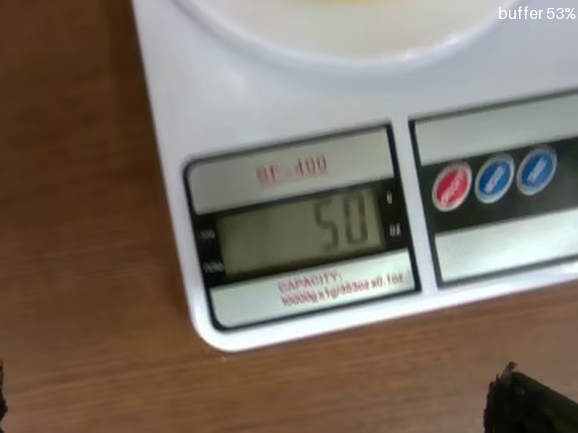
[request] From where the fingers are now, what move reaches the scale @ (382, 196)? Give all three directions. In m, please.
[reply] 0.042 meters to the right, 0.003 meters up and 0.082 meters forward.
